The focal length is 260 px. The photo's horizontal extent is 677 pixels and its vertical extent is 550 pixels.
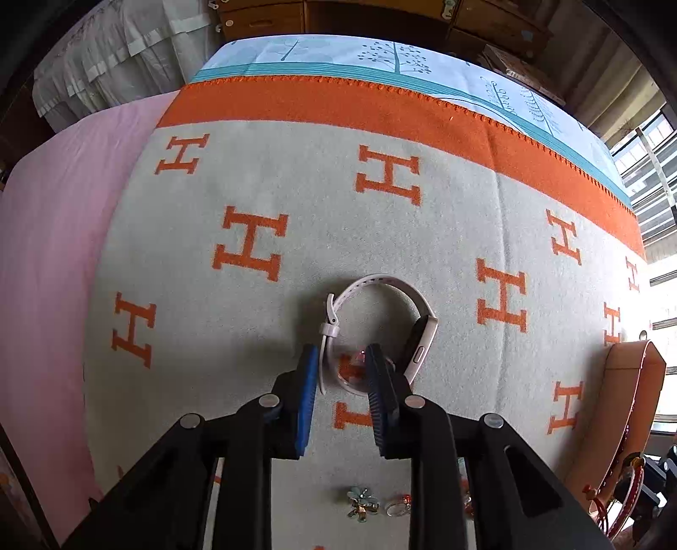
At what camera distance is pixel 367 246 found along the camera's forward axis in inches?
6.23

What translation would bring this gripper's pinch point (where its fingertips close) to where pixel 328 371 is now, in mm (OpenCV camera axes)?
(-4, 13, 13)

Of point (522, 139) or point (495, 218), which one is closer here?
point (495, 218)

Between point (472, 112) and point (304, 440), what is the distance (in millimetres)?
289

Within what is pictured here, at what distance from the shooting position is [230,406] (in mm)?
137

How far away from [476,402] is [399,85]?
0.926 feet

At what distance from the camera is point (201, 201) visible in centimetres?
16.3

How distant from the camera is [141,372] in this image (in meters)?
0.138

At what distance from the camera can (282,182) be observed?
0.166m

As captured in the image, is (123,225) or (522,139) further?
(522,139)

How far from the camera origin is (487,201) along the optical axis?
0.168 metres

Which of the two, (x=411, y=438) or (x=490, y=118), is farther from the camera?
(x=490, y=118)

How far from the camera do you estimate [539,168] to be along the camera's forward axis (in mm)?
180

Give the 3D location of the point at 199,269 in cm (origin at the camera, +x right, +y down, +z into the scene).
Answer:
(-9.0, -1.1, 15.4)

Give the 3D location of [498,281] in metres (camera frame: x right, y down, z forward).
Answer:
(0.111, -0.004, 0.156)

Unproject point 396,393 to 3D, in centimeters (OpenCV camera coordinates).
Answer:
(2.0, 3.6, 8.3)

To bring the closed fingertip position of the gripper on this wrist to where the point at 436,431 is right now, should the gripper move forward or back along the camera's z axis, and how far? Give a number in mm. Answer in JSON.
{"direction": "back", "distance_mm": 69}

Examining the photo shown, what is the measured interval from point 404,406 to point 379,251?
0.336 ft

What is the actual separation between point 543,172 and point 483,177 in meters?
0.093

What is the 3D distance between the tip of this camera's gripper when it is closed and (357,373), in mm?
23

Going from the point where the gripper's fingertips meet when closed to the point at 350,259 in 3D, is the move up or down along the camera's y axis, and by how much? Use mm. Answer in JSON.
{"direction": "up", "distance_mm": 52}

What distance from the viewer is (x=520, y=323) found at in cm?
15.0

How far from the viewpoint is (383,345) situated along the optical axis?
5.78 inches

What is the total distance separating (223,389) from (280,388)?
0.075 metres

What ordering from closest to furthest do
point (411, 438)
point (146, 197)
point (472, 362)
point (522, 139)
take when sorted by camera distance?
point (411, 438), point (472, 362), point (146, 197), point (522, 139)

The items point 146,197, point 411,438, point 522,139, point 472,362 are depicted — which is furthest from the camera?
point 522,139

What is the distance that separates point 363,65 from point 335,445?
1.108ft
